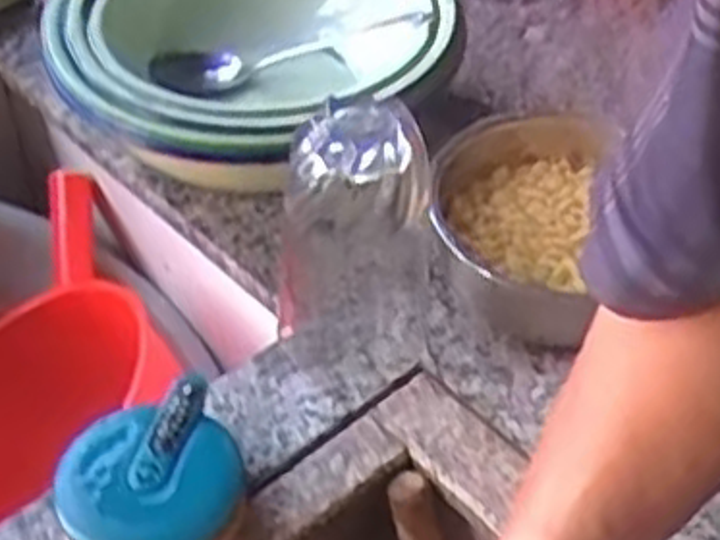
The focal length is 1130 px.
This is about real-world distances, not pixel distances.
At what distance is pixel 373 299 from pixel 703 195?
301 millimetres

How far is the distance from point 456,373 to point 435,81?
17.7 cm

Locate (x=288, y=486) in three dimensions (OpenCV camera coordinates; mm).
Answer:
(-35, 108, 558)

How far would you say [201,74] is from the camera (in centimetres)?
73.4

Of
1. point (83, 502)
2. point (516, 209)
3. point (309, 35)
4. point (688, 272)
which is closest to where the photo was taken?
point (688, 272)

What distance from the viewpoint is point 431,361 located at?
61.3cm

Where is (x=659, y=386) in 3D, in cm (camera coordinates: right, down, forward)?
(11.0, 4.3, 41.5)

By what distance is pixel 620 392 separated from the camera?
42.2 cm

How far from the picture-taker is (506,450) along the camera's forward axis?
1.885ft

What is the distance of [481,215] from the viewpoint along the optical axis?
647mm

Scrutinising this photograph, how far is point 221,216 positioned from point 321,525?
0.221 metres

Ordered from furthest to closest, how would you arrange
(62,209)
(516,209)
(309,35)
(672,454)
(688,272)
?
(62,209) > (309,35) > (516,209) > (672,454) > (688,272)

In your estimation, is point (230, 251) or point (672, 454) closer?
point (672, 454)

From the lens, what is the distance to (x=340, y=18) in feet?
2.433

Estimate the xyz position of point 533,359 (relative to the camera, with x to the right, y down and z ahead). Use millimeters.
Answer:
(95, 49, 617)

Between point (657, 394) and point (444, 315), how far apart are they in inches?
9.14

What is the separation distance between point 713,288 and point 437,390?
0.797ft

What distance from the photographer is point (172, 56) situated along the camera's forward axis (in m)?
0.732

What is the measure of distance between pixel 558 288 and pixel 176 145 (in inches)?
8.77

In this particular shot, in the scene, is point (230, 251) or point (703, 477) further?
point (230, 251)

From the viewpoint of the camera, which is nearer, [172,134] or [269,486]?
[269,486]

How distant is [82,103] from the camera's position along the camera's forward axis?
25.80 inches

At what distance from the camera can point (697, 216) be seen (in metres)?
0.353
